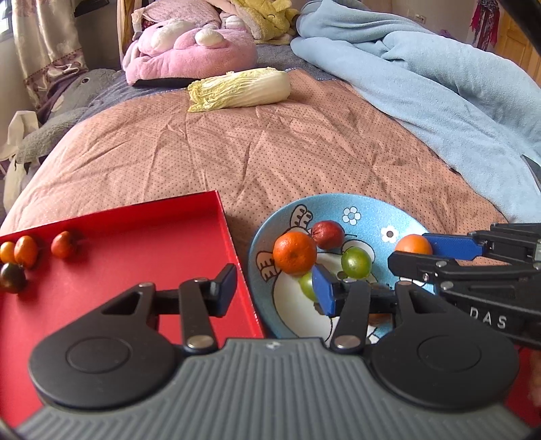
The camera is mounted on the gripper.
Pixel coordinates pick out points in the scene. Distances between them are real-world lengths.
> Find the distance between pixel [471, 281] and pixel [230, 158].
~33.2 centimetres
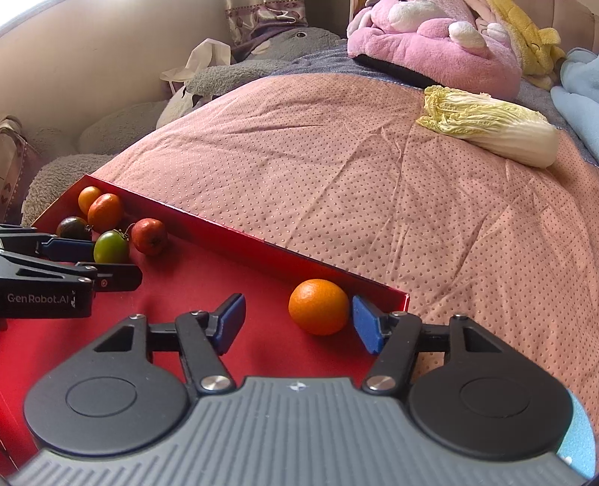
> Find the distance between pixel [310, 373] and pixel [175, 96].
~99.8 centimetres
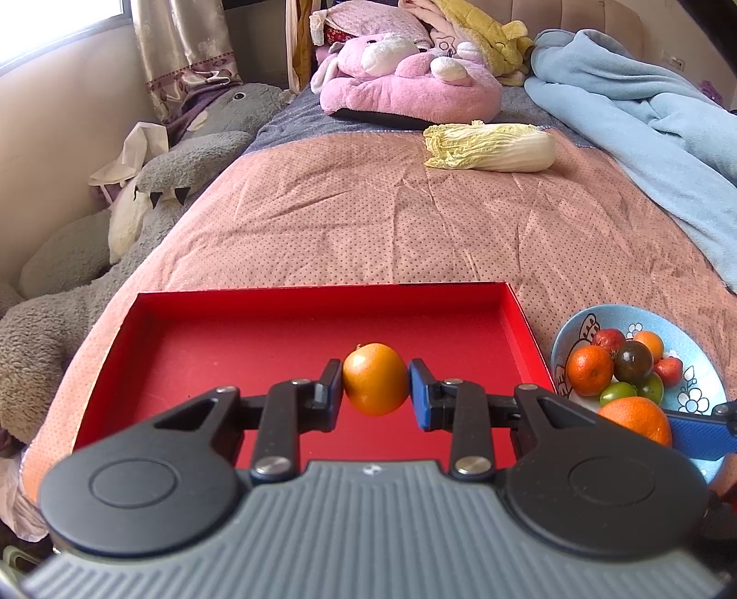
> Find the distance between pixel [178, 76] and pixel [500, 184].
~144.2 centimetres
